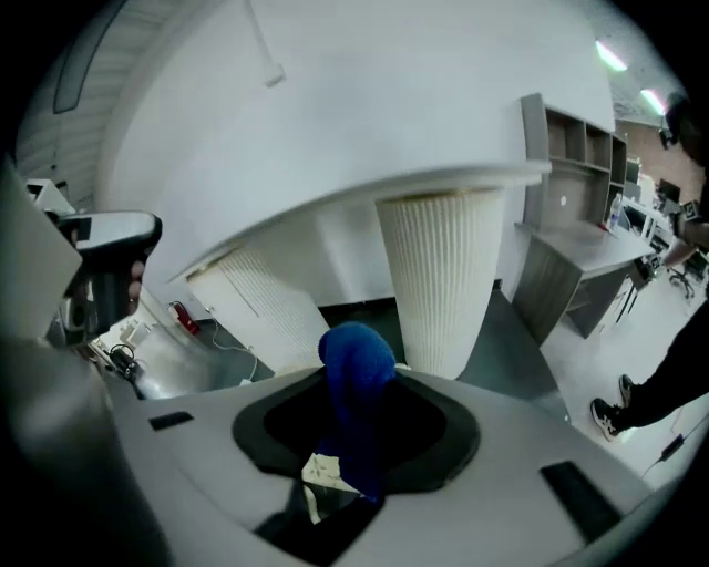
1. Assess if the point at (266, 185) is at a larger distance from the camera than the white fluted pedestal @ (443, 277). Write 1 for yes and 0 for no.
1
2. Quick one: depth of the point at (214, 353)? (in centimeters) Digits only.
110.1
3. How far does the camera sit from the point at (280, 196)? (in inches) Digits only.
27.2
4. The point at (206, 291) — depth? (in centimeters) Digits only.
42.5
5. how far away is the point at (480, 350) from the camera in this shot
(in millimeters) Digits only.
675
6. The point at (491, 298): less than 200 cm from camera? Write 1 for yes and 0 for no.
1
